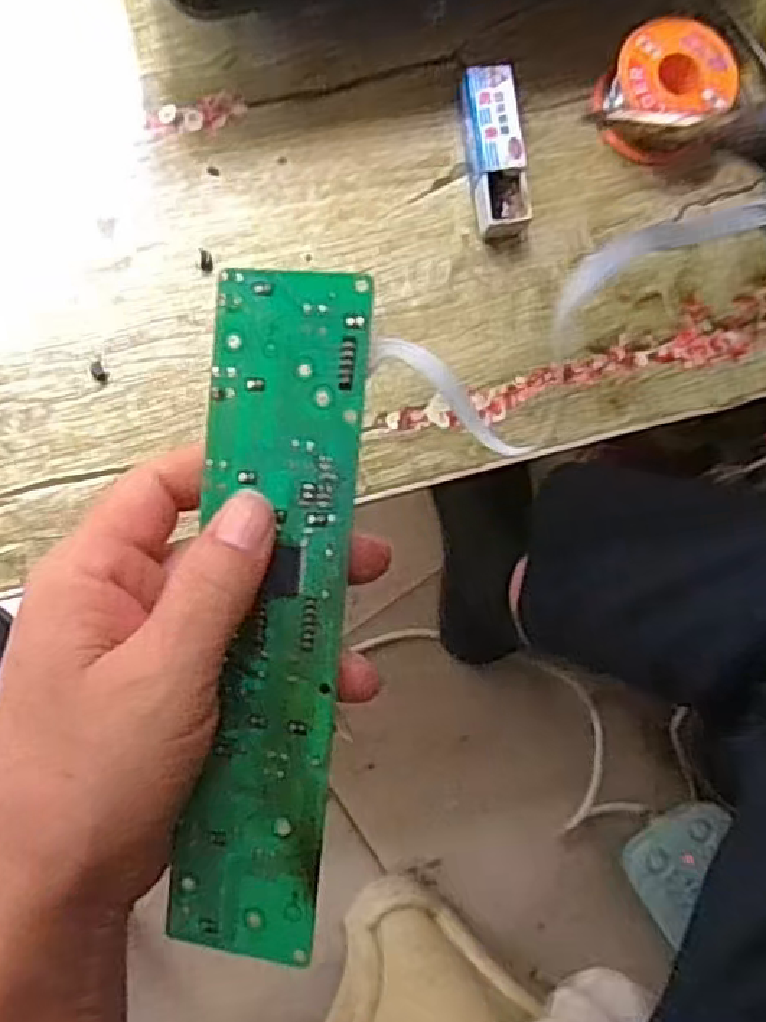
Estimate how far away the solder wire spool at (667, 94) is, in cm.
39.7
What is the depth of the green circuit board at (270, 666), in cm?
26.0
